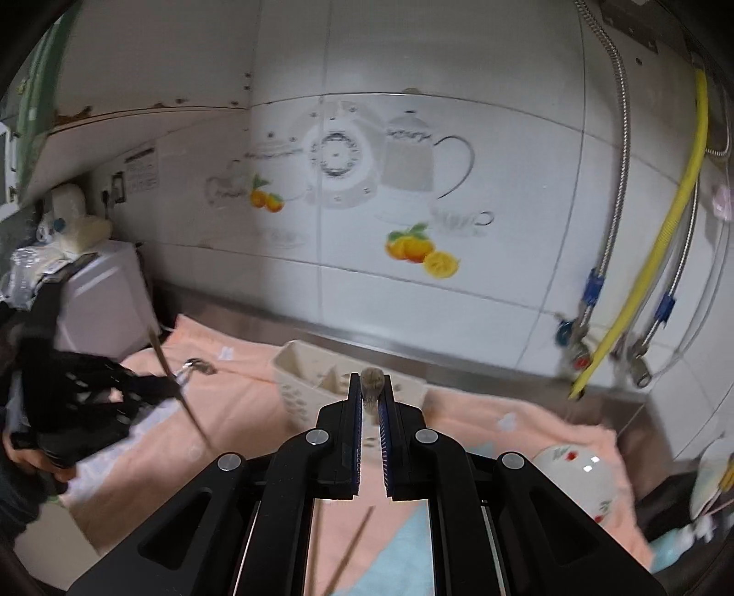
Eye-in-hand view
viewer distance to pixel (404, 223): 35 cm
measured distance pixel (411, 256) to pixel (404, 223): 5 cm
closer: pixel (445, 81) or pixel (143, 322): Pixel (445, 81)
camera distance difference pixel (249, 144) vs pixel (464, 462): 28 cm
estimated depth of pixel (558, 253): 29 cm
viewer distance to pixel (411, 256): 37 cm
